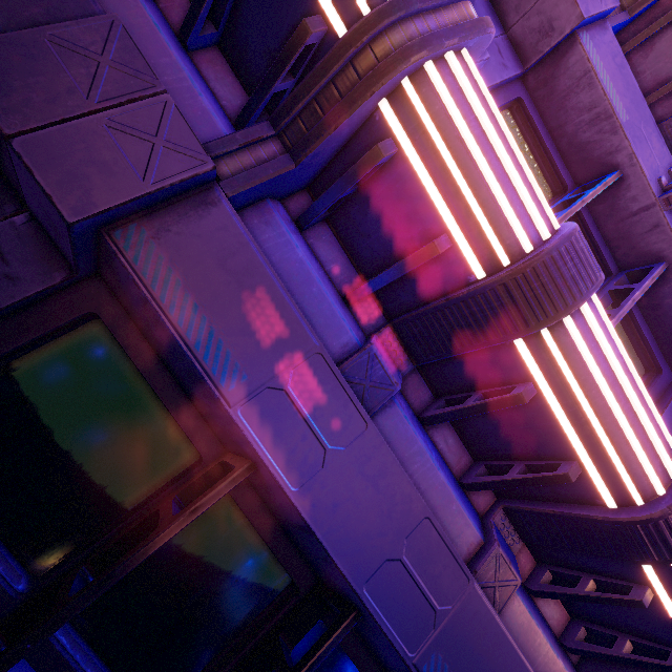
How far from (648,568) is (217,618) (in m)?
3.03

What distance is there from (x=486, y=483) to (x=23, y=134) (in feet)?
11.4

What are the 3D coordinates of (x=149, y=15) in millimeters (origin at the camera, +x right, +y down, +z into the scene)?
(-1194, -2055, 2152)

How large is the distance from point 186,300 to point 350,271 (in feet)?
4.29

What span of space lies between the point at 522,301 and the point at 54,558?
319cm

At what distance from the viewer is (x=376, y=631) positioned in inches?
81.5

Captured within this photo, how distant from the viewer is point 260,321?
1.92 metres

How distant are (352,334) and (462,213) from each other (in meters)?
1.05

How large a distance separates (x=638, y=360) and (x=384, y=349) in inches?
156

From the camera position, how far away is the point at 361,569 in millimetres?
1976

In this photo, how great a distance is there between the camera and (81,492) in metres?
2.10

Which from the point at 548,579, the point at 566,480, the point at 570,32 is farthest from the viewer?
the point at 570,32

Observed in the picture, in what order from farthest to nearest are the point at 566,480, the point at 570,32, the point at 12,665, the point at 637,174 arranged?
1. the point at 637,174
2. the point at 570,32
3. the point at 566,480
4. the point at 12,665

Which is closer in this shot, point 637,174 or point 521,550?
point 521,550

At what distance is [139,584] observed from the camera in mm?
2162

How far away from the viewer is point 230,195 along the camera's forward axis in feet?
6.40

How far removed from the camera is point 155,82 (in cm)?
172

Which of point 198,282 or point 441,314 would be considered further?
point 441,314

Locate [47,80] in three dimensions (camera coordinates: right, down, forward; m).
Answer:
(-1.32, -1.17, 1.54)

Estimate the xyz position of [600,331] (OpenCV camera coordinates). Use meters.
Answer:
(1.67, -0.03, 2.12)

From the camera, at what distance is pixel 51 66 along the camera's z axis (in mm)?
1556

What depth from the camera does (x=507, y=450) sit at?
2648 millimetres
